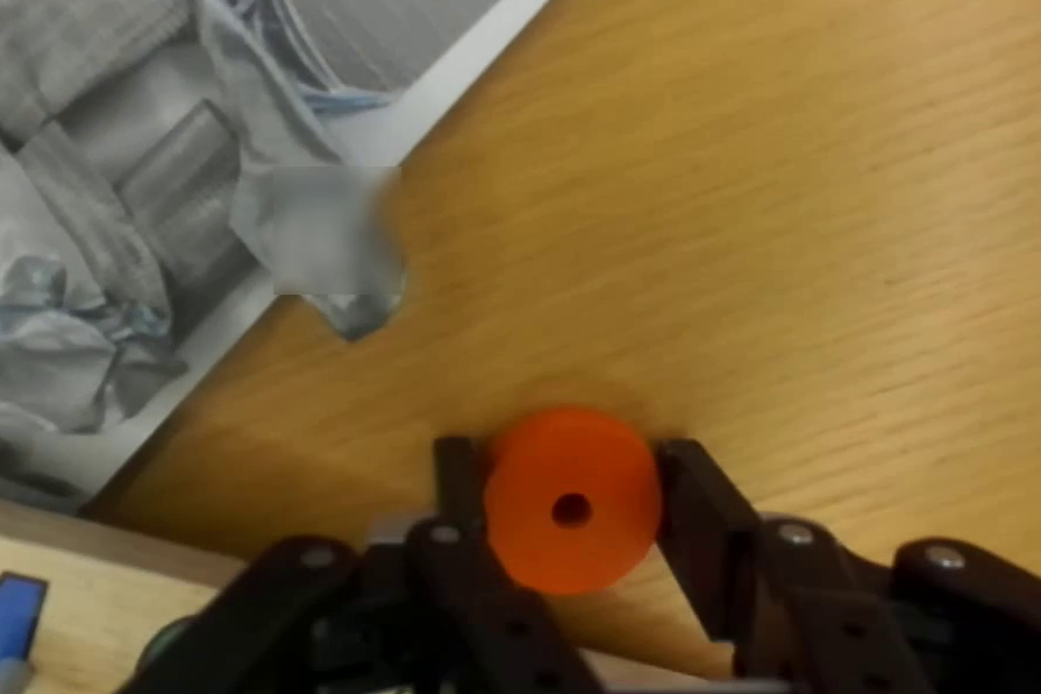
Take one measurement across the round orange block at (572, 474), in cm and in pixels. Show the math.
Actual span ≈ 3.6 cm
Opposite edges: (572, 408), (572, 593)
Span in the image = 593 − 408 = 185 px
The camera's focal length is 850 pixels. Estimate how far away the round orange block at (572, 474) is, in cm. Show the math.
Depth = focal length × actual span ÷ span in the image = 850 × 3.6 ÷ 185 = 16.5 cm
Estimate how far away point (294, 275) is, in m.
0.131
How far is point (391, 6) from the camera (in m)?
0.138
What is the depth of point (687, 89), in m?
0.148
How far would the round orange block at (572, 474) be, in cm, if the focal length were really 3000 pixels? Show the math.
Depth = focal length × actual span ÷ span in the image = 3000 × 3.6 ÷ 185 = 58.4 cm
